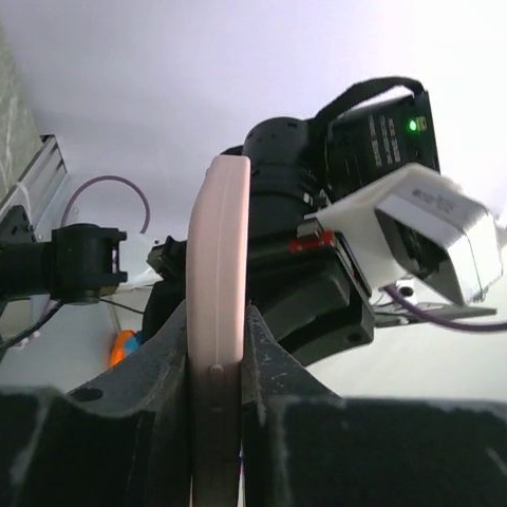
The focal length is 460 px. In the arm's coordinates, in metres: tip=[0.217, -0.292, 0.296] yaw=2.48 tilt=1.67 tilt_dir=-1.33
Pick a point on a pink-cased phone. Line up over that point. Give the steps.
Pink-cased phone: pixel (218, 222)
Going straight down, the gripper lands: left of the picture
Offset right in the picture ≈ -0.023 m, after correcting for the viewing angle (in raw pixels, the point is right of the landing spot)
Offset up in the picture ≈ -0.051 m
Picture right, in the arm's axes = (cos(yaw), sin(yaw)) = (cos(2.48), sin(2.48)) = (-0.789, 0.614)
Picture up, in the arm's axes = (-sin(yaw), cos(yaw)) = (-0.614, -0.789)
Move = offset right × picture right + offset up × picture up = -0.023 × (-0.789, 0.614) + (-0.051) × (-0.614, -0.789) = (0.049, 0.026) m
New position = tip + move = (0.217, -0.292) + (0.049, 0.026) = (0.266, -0.266) m
Length of the move = √(0.049² + 0.026²) = 0.055 m
Lined up before the move (within 0.02 m)? 0.055 ≥ 0.02, so no
